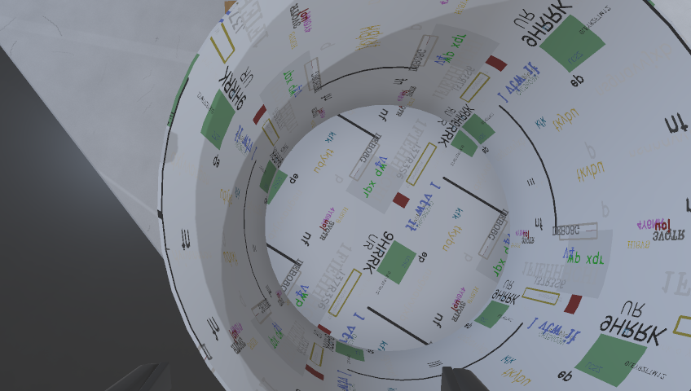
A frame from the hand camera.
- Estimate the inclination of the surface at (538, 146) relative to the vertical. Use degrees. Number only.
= 3
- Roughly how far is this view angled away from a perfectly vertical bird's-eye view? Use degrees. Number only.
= 9
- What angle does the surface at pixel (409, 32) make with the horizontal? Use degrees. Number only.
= 88
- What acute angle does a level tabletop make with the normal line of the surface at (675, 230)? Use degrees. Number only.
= 1
